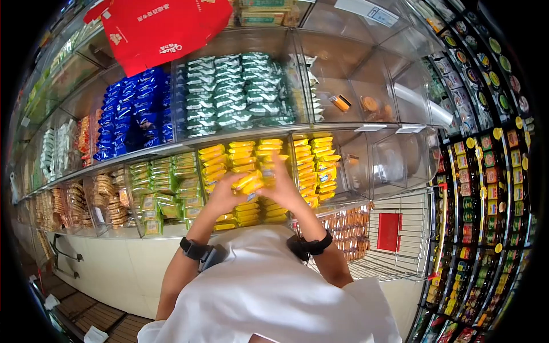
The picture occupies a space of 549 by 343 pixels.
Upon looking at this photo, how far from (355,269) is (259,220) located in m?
0.636

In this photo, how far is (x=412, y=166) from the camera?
0.839 metres

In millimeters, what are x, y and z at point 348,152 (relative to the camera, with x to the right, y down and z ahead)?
(365, -114, 796)

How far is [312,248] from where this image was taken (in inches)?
14.46

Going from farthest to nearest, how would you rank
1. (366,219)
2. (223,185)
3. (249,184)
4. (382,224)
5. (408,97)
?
(366,219) > (382,224) > (408,97) > (249,184) > (223,185)

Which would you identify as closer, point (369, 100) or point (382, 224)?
point (369, 100)

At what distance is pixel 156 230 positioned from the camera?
51.0cm

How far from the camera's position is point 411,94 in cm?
51.9

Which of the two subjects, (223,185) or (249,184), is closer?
(223,185)

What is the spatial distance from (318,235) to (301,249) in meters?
0.070

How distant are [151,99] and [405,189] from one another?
42.15 inches

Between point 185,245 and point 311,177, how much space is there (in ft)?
1.501

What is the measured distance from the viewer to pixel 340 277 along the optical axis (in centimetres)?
32.9

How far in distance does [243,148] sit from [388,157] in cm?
74.3

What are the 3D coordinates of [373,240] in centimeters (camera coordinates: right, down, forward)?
(60.3, 39.3, 88.2)

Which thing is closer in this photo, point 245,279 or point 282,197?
point 245,279

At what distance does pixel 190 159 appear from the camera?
20.48 inches

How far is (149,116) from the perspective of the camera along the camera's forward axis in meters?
0.345

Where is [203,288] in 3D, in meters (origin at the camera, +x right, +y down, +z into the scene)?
(-0.100, 0.162, 0.200)

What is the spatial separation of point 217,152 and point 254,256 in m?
0.326

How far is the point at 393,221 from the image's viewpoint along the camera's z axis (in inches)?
30.63

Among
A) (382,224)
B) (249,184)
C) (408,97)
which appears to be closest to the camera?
(249,184)

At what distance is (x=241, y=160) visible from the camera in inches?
20.65
